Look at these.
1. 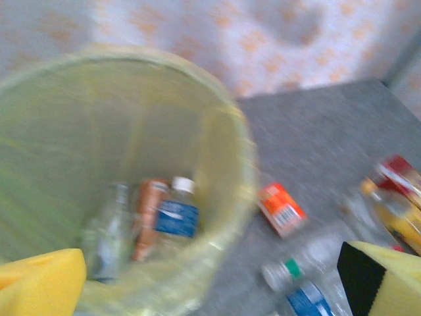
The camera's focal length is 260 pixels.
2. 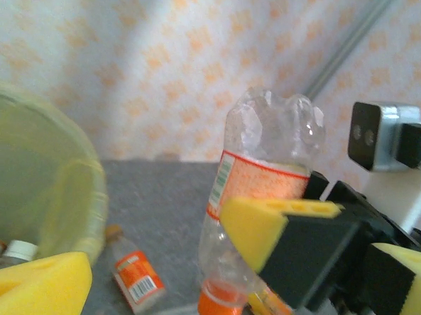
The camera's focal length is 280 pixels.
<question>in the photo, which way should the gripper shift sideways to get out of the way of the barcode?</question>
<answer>Right</answer>
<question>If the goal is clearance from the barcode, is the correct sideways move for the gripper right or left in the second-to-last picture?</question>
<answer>Left</answer>
